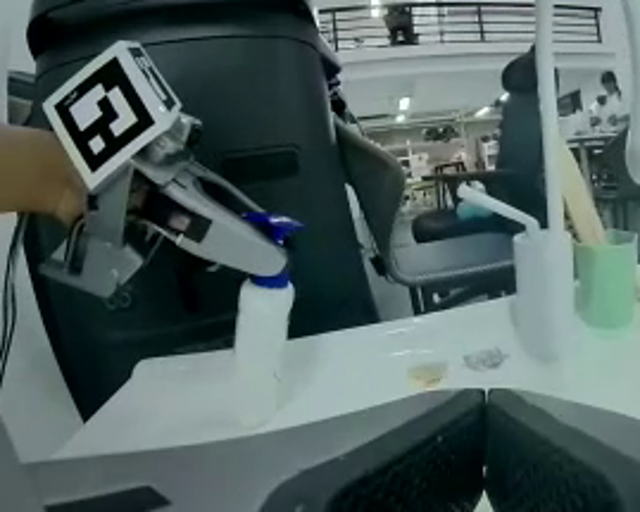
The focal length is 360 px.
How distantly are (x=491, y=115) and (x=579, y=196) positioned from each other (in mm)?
5631

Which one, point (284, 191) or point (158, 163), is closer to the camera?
point (158, 163)

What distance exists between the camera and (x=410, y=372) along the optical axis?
0.332 meters

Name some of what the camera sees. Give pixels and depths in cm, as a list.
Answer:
- white pump dispenser (543, 286): 27.3 cm
- green cup (607, 277): 26.1 cm
- bottle (262, 325): 29.0 cm
- white sink counter (438, 344): 35.6 cm
- black bin (210, 129): 57.8 cm

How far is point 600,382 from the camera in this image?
225 millimetres

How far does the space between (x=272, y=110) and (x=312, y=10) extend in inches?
8.22

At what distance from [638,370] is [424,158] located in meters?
5.520

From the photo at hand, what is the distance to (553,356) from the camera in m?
0.273

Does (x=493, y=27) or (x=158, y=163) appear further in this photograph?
(x=493, y=27)

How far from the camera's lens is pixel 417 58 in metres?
5.162

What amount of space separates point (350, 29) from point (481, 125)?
2705 mm

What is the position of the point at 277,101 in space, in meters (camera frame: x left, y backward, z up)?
(0.081, -0.590, 0.247)

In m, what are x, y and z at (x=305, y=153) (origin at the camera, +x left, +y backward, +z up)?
(0.029, -0.614, 0.168)

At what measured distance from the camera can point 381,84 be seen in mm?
5415

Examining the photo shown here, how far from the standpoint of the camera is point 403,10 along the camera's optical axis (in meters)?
5.093

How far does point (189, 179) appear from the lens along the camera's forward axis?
0.901 ft

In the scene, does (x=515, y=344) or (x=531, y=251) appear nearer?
(x=531, y=251)

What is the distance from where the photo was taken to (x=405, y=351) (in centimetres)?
36.2
